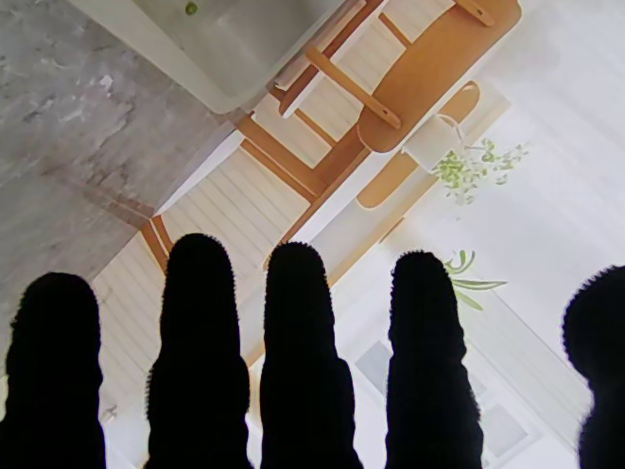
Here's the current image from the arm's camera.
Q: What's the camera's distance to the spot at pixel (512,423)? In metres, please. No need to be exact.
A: 0.44
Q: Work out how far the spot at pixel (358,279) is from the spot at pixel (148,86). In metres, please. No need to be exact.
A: 0.27
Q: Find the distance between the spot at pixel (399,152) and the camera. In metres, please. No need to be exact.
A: 0.48
